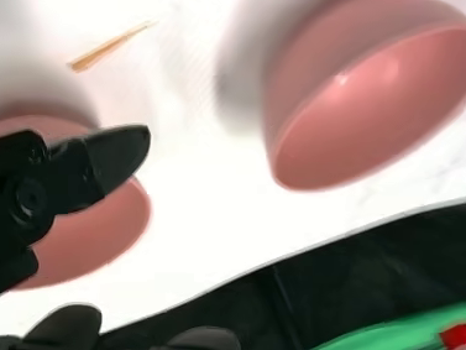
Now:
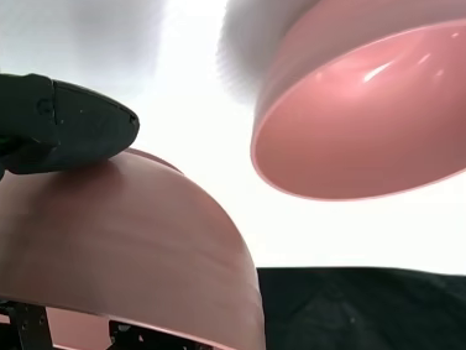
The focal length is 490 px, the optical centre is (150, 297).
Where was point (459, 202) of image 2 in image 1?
[455, 139]
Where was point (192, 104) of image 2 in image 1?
[208, 147]
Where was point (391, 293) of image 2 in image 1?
[426, 233]
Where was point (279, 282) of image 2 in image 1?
[322, 258]
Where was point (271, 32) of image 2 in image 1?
[255, 77]
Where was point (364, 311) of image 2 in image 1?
[406, 258]
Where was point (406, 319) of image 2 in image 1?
[449, 252]
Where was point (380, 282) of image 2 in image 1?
[412, 227]
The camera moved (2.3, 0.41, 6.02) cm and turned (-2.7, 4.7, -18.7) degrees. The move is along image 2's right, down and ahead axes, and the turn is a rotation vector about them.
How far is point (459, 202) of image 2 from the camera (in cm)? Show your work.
Same point in image 1: (455, 139)
Lens distortion: too large to triangulate
Estimated depth ≈ 39.8 cm
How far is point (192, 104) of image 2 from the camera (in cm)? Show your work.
Same point in image 1: (208, 147)
Lens distortion: small
Corrected for the turn = (208, 147) rotated by (2.7, -4.7, 18.7) degrees = (218, 144)
Disparity in y = 144 - 104 = 40 px
Pixels from centre = 144 - 297 = -153 px
Depth = (focal length · move down - pixels from centre · move ahead) / disparity = (490 · 0.41 - (-153) · 6.02) / 40 = (200.9 - (-921.06)) / 40 = 1121.96 / 40 = 28.0 cm
